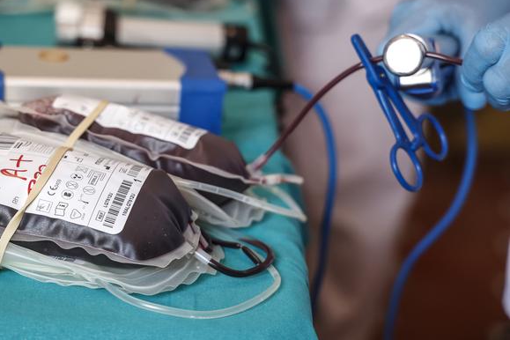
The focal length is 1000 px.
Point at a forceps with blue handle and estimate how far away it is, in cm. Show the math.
Location: (395, 122)
Opposite edges: (357, 34), (422, 182)
Span in the image = sqrt((422 - 357)^2 + (182 - 34)^2) = 162 px
Actual span: about 10.4 cm
Depth = focal length * actual span / span in the image = 1000 * 10.4 / 162 = 64.2 cm
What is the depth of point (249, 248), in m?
0.638
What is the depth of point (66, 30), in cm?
85.1
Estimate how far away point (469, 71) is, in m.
0.655
